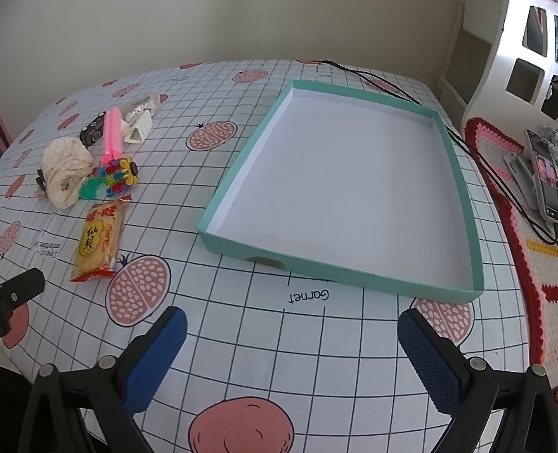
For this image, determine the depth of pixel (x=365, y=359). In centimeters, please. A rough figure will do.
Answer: 15 cm.
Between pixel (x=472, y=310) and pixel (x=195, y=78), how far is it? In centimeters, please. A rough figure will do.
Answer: 59 cm.
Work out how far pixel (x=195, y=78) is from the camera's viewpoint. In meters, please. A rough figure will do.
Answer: 0.45 m.
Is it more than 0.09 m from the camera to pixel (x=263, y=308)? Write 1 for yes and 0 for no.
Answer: 1
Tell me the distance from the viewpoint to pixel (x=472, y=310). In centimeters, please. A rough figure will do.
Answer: 17 cm.
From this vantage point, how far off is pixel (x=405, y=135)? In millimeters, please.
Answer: 302 mm.
